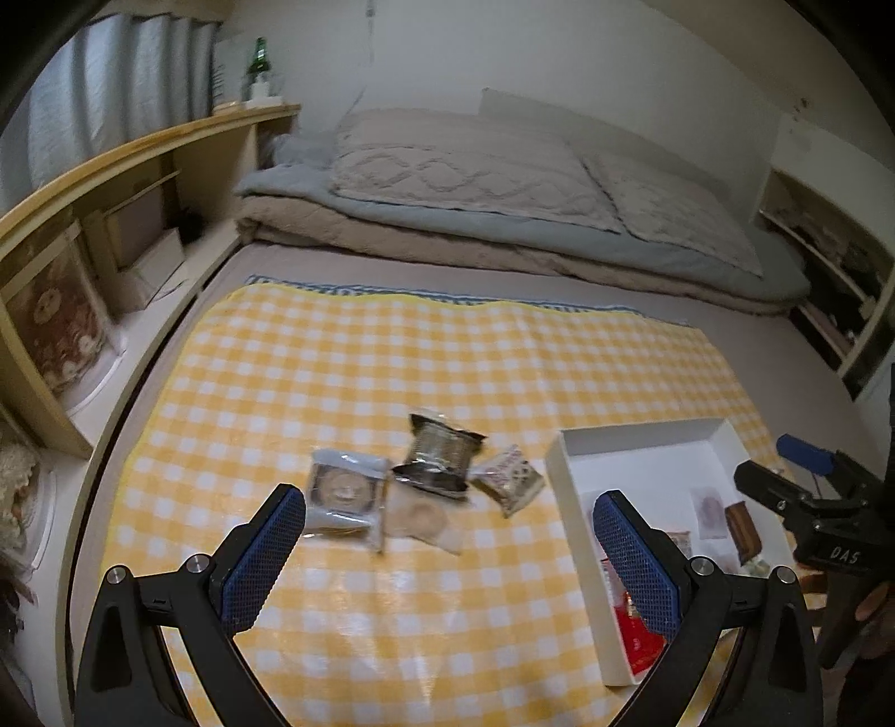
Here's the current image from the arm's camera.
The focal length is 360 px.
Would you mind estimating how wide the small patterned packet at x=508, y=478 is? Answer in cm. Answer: About 5.6 cm across.
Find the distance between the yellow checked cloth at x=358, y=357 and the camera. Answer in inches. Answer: I'd say 18.3 in.
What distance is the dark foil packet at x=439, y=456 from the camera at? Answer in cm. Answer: It's about 35.3 cm away.
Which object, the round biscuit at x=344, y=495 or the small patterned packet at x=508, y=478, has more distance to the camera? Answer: That's the small patterned packet.
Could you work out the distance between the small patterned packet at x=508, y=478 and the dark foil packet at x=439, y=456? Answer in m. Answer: My estimate is 0.074 m.
